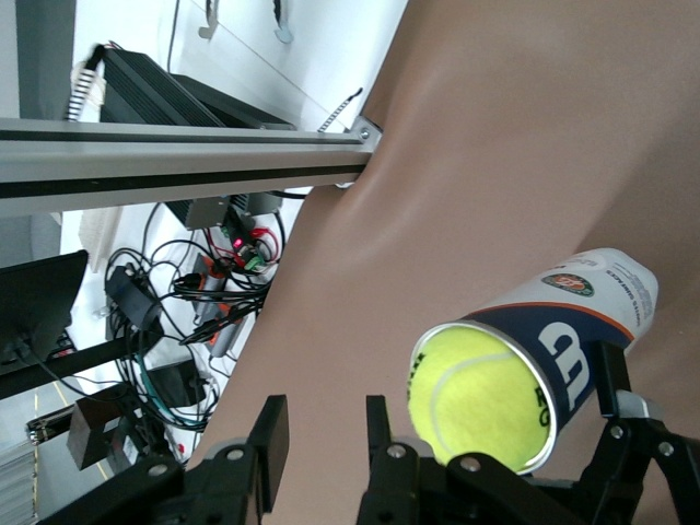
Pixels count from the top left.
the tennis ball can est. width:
7 cm
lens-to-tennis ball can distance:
18 cm
